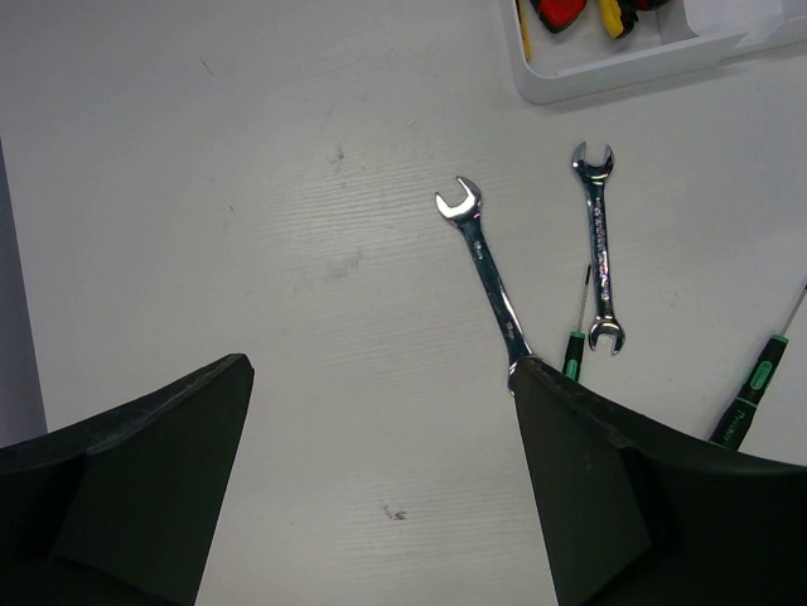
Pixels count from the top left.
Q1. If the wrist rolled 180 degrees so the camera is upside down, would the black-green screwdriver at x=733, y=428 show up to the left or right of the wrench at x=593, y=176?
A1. left

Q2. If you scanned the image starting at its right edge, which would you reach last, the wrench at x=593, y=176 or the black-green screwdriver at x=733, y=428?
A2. the wrench

